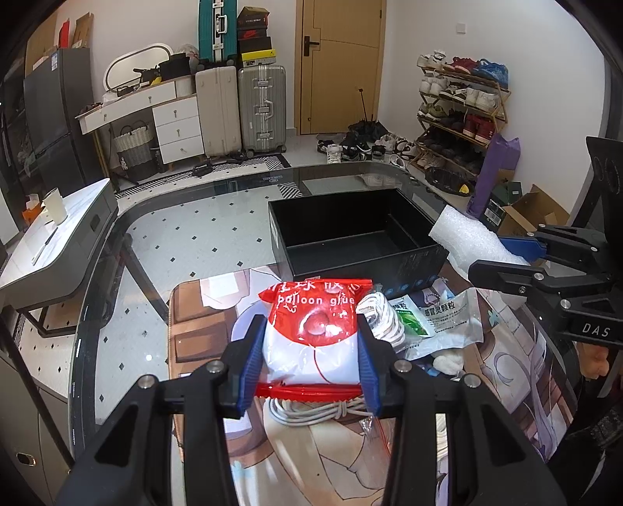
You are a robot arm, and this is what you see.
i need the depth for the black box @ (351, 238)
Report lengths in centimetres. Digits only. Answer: 32.4
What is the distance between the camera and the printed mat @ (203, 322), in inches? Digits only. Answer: 8.9
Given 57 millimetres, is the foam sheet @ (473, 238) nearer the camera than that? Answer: No
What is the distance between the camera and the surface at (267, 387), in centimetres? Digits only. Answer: 9.2
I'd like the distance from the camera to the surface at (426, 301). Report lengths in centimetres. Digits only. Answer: 25.3
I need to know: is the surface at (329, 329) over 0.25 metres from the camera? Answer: No
